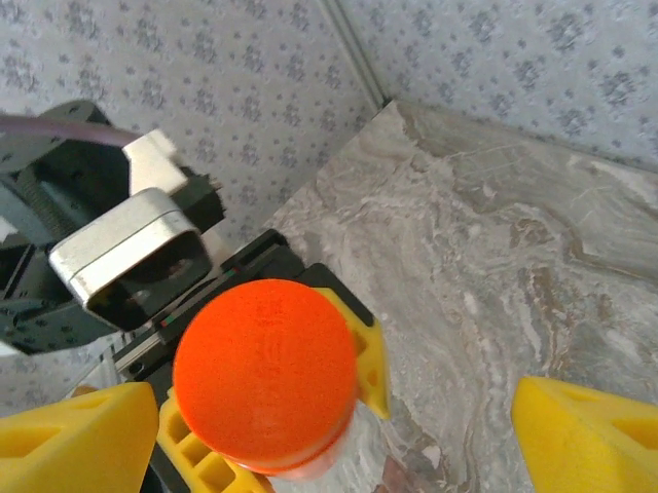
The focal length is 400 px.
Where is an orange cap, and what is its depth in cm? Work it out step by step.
Pixel: (265, 359)
Edges: (252, 281), (277, 467)
Size in the image = √((277 - 252)² + (467 - 281)²) = 188 px
True size ≈ 4.8 cm
Depth = focal length · true size / size in the image = 400 · 4.8 / 188 = 10.2 cm
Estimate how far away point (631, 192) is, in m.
0.476
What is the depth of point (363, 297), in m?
0.580
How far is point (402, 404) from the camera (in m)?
0.465
